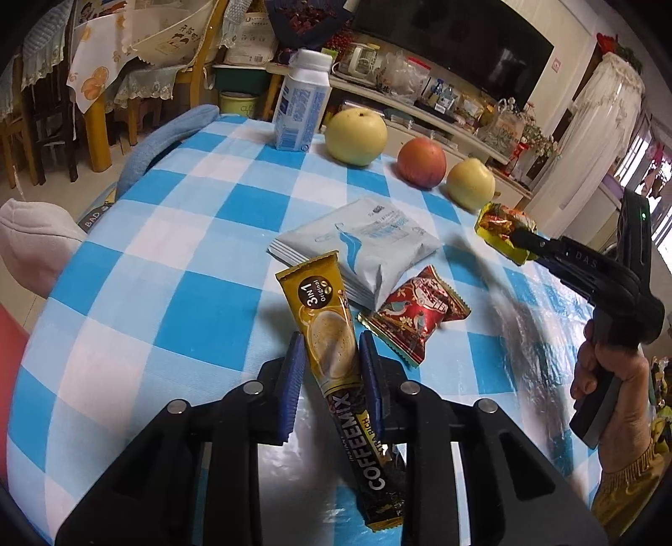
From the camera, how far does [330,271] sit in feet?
0.426

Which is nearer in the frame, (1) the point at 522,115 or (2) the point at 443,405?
(2) the point at 443,405

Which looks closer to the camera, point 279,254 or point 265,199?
point 279,254

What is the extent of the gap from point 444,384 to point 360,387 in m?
0.085

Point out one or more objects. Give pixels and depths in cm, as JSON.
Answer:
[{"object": "small pear", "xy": [471, 189], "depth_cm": 32.6}, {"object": "large pear", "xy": [356, 136], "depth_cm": 28.4}, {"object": "milk bottle", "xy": [300, 113], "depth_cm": 26.2}, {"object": "checked tablecloth", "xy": [189, 302], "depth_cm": 14.0}, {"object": "red wrapper", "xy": [416, 315], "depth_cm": 16.2}, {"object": "white-blue pouch", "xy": [361, 248], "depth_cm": 17.8}]

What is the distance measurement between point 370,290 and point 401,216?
11.9 centimetres

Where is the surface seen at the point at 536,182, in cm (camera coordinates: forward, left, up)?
(136.4, -150.1, 67.7)

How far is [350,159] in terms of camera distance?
0.309m

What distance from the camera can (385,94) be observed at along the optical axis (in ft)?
3.382

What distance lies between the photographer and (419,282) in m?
0.176

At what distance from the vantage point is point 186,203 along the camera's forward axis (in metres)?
0.191

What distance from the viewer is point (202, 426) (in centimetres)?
6.2

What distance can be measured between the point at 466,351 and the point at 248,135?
36.0 cm

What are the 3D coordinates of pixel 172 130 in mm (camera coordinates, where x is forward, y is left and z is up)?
(248, 206, 186)

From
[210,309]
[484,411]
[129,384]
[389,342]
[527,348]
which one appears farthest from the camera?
[527,348]

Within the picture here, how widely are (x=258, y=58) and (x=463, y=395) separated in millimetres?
1507

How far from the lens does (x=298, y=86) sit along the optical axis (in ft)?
0.769

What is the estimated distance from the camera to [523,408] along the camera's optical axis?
0.519 ft
